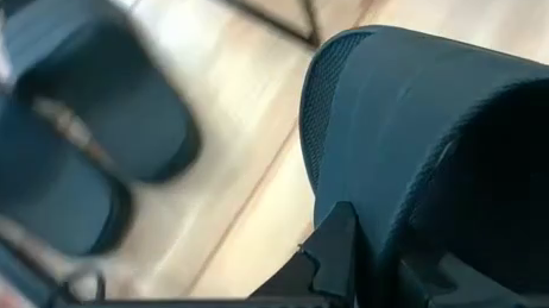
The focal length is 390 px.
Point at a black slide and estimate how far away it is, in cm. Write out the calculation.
Location: (84, 66)
Edge pixels: (3, 0), (198, 150)
Apparent size = √((198 - 3)² + (150 - 0)²) = 246 px
Actual size ≈ 23.5 cm
Distance = focal length × actual size / apparent size = 390 × 23.5 / 246 = 37.3 cm
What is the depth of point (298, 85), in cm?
35.8
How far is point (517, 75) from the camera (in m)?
0.08
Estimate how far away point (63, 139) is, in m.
0.34
